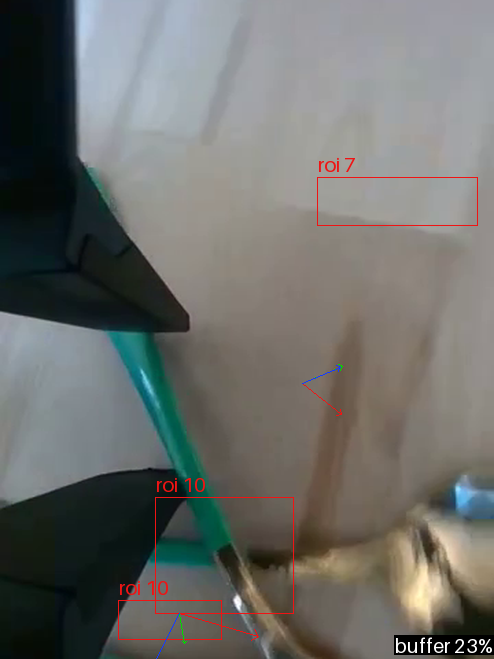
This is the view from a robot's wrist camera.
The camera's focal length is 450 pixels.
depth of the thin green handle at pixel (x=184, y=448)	4 inches.
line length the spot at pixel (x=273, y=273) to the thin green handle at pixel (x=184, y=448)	2 inches.
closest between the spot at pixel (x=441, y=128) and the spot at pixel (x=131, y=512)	The spot at pixel (x=131, y=512).
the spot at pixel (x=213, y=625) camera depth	4 inches.
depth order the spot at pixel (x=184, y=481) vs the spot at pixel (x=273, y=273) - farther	The spot at pixel (x=273, y=273).
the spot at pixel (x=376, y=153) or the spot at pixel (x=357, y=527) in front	The spot at pixel (x=357, y=527).
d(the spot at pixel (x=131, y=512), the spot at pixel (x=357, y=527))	2 inches.
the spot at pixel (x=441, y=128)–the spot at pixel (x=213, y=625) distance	5 inches.
